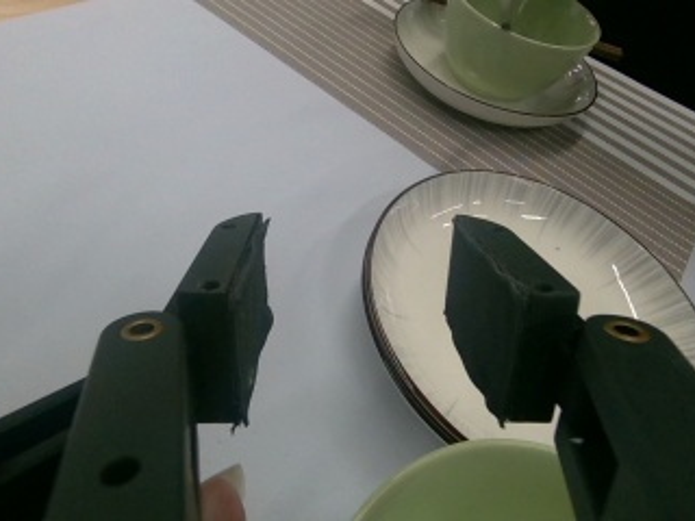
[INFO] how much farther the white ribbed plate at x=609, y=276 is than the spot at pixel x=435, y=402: 74 millimetres
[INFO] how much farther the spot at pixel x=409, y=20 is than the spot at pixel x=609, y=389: 349 millimetres
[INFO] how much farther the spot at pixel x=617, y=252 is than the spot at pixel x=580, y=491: 214 millimetres
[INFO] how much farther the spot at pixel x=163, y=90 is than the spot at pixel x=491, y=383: 234 millimetres
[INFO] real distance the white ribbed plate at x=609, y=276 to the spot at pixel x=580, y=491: 245 millimetres
